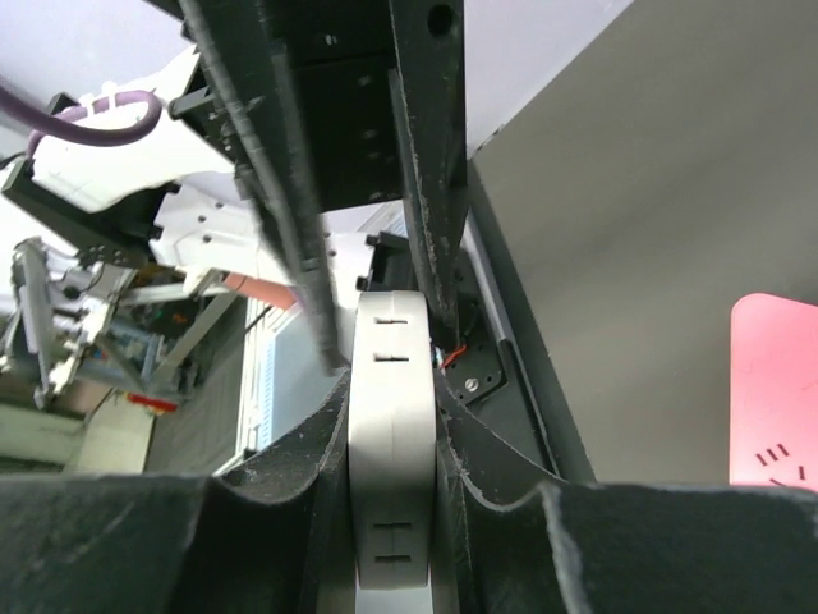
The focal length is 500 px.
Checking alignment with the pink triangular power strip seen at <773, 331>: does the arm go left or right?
Right.
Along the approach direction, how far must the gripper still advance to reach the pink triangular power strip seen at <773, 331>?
Approx. 10.3 cm.
